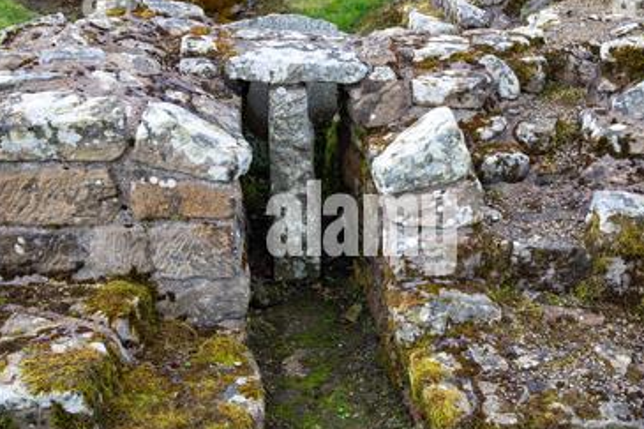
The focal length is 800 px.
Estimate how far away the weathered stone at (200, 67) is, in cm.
584.8
